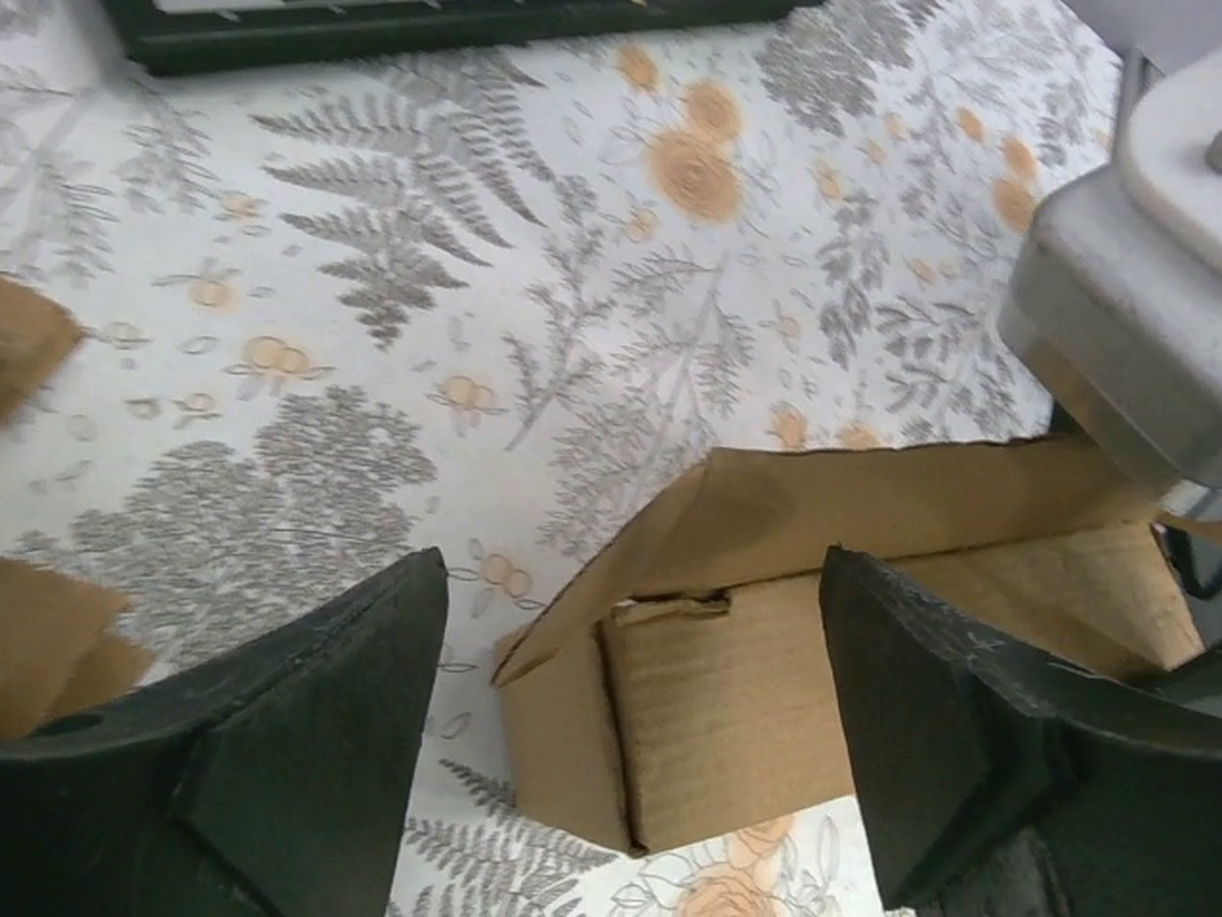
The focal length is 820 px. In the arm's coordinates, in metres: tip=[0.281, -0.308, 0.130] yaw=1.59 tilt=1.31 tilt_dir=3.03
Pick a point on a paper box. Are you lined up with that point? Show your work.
Paper box: at (663, 679)
Where the gripper would land if lowered straight down: (616, 582)
Gap right in the image ≈ 0.016 m
Gap up in the image ≈ -0.015 m
Image right, in the arm's axes = (cos(yaw), sin(yaw)) = (cos(1.59), sin(1.59)) = (-0.019, 1.000)
Image up, in the arm's axes = (-sin(yaw), cos(yaw)) = (-1.000, -0.019)
Move = gap right × image right + gap up × image up = 0.016 × (-0.019, 1.000) + (-0.015) × (-1.000, -0.019) = (0.015, 0.016) m
Goal = tip + move = (0.281, -0.308) + (0.015, 0.016) = (0.296, -0.292) m
Distance to move = √(0.015² + 0.016²) = 0.022 m
Lined up (within 0.02 m)? 0.022 ≥ 0.02, so no
